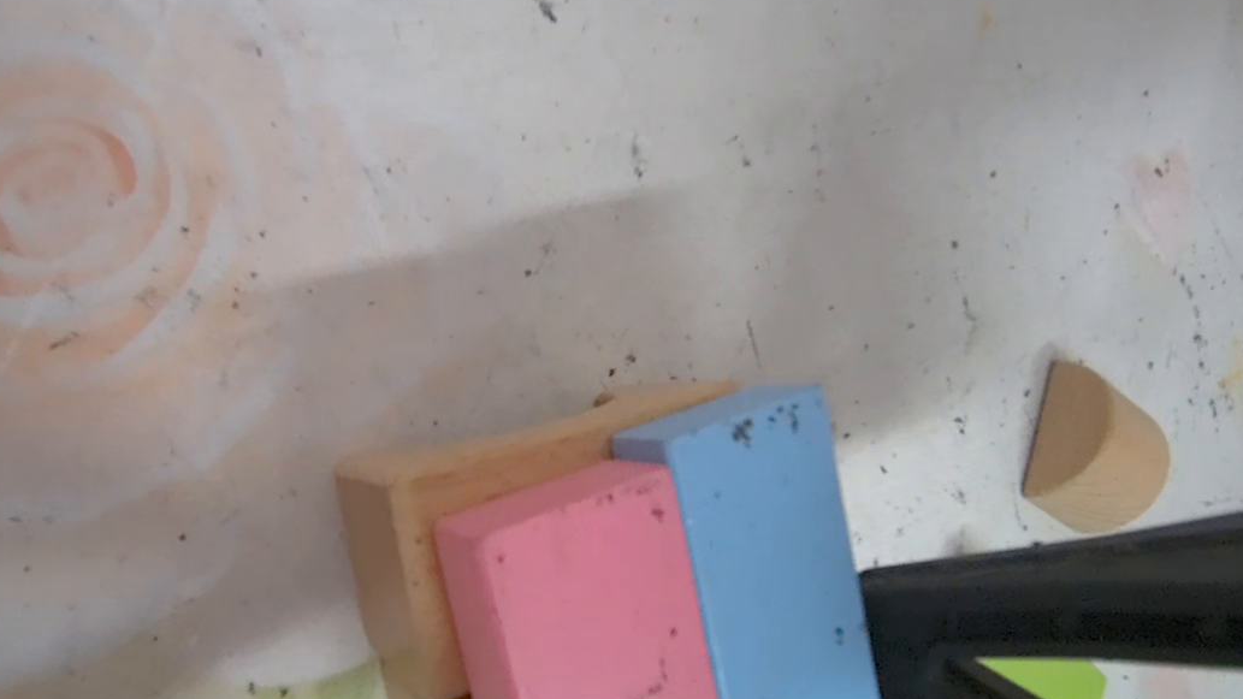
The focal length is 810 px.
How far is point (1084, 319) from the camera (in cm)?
22.0
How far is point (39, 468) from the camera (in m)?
0.112
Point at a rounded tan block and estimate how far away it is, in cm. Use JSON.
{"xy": [1100, 446], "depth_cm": 19.5}
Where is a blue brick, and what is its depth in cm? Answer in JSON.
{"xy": [747, 446], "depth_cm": 10.9}
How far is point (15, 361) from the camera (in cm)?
11.0
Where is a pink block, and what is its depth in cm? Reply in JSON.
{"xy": [570, 576], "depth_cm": 9.7}
